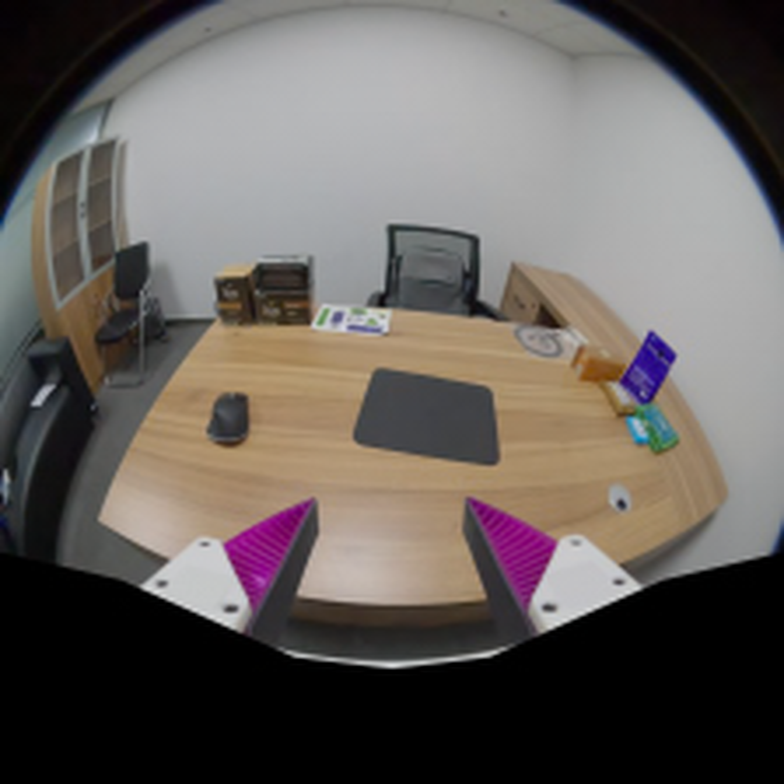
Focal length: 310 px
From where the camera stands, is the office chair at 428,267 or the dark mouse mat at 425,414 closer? the dark mouse mat
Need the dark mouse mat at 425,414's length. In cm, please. 25.8 cm
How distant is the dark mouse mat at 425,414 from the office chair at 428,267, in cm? 80.3 cm
